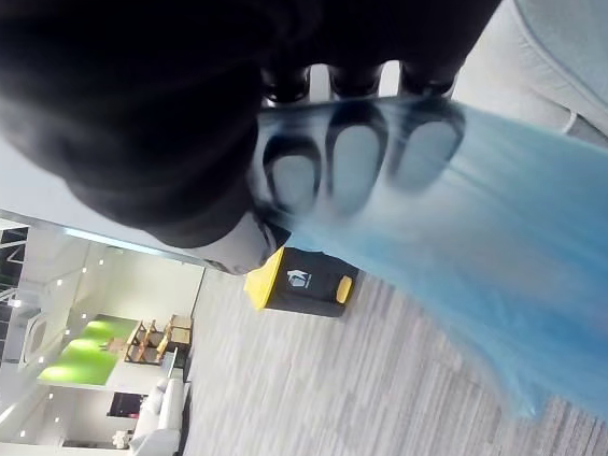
Which one is closer up, the point at <396, 425> or the point at <406, 229>? The point at <406, 229>.
Can you estimate how far the point at <406, 229> is from the point at <607, 374>? Give it in cm. A rough figure will do. 10 cm.
Kindly provide the distance between the point at <347, 232> and the point at <541, 97>. Give it in cm. A rough figure will do. 47 cm.
depth from camera for the point at <541, 97>
Give it in cm. A rough figure will do. 43 cm.
How far is the point at <607, 374> from me, looking through this camera? Give it in cm. A rough figure will do. 12 cm.
Quick one: depth of the point at <347, 232>? Give it in cm. A rough figure will do. 11 cm.
Pick the nearer of the point at <335, 182> and the point at <341, 454>. The point at <335, 182>.
Not the pixel distance, the real one: how far is the point at <396, 425> from the point at <341, 454>? Give it in cm. A rough figure will do. 33 cm.
